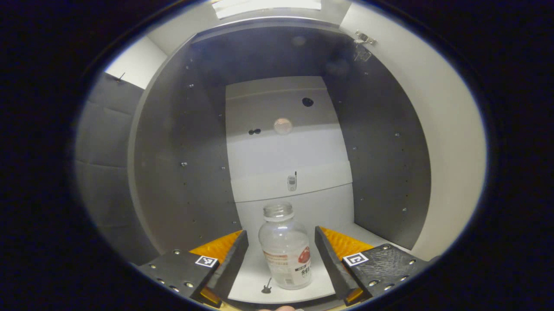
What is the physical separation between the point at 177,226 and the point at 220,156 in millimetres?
245

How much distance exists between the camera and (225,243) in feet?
0.364

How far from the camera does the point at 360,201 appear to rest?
0.349 m

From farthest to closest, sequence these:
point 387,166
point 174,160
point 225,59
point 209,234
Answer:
point 225,59, point 387,166, point 209,234, point 174,160

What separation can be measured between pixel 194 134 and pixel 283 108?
30.0cm

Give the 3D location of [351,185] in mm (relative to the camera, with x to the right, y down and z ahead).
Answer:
(249, 104, 399)

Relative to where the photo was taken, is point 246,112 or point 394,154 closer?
point 394,154

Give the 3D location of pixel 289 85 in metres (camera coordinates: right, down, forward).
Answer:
(0.049, -0.301, 0.438)

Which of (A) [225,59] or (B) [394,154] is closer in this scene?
(B) [394,154]

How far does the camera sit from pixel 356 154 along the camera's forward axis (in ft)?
1.171

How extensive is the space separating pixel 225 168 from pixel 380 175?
1.314 feet

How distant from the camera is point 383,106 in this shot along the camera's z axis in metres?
0.200

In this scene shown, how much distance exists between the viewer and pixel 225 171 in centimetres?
35.8

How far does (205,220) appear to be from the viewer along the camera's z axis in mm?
198

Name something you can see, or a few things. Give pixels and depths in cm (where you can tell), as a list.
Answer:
- open grey cabinet (181, 142): 17.8 cm
- white shelf (256, 282)
- open door (445, 142)
- clear plastic bottle (287, 247)

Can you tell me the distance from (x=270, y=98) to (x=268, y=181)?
30.8 centimetres

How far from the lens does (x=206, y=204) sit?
21.9 cm

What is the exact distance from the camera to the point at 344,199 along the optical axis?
393mm
